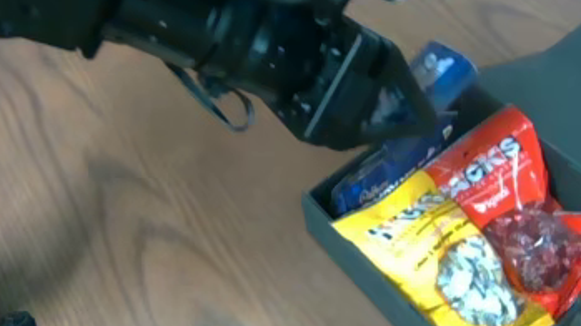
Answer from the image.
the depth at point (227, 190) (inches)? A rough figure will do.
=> 21 in
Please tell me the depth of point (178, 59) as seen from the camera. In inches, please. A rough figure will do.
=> 10 in
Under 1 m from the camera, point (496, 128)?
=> yes
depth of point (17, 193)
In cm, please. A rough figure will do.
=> 57 cm
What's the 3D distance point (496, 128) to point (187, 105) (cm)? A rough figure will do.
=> 33 cm
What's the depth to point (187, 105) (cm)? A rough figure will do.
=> 61 cm
